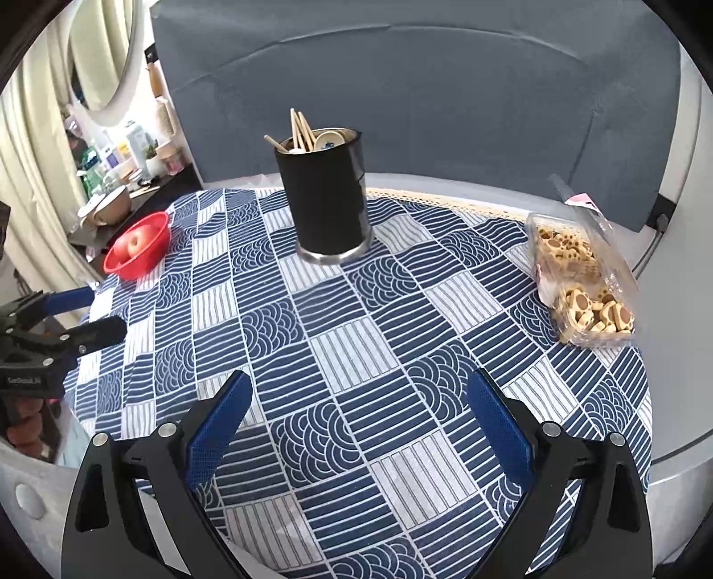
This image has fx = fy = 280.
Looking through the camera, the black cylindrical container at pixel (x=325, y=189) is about twelve inches away.
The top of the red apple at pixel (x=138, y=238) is three inches above the table.
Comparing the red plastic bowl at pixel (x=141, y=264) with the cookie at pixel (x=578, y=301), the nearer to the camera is the cookie.
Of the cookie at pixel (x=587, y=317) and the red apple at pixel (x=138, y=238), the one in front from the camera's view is the cookie.
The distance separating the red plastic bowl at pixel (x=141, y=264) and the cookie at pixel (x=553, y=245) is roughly twenty-six inches.
